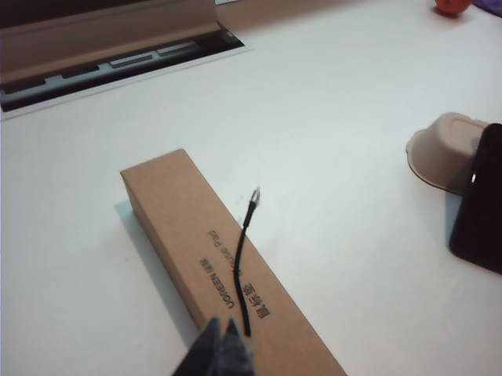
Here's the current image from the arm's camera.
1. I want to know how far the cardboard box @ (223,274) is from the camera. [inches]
11.3 inches
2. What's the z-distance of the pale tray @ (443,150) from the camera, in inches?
17.5 inches
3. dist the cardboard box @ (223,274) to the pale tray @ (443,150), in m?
0.325 metres
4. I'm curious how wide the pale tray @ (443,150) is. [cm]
8.8 centimetres
